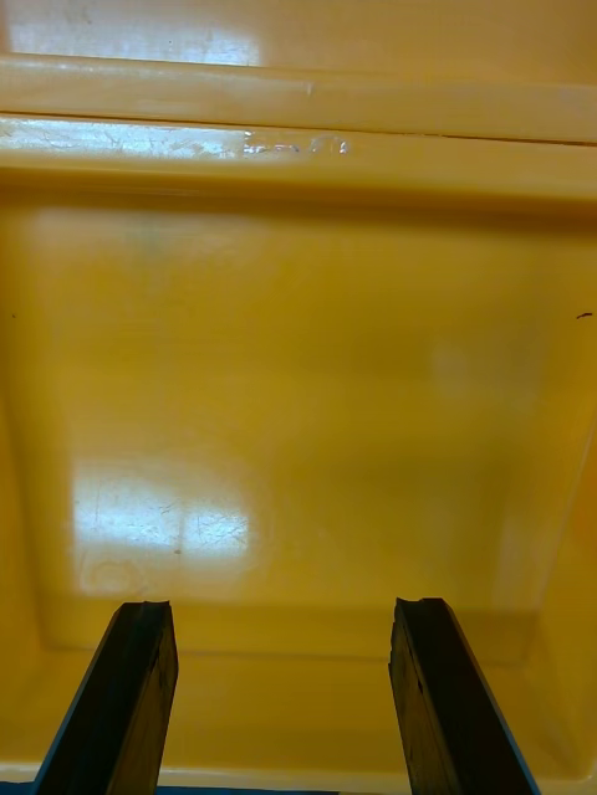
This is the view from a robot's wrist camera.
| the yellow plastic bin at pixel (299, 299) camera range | 227 mm |
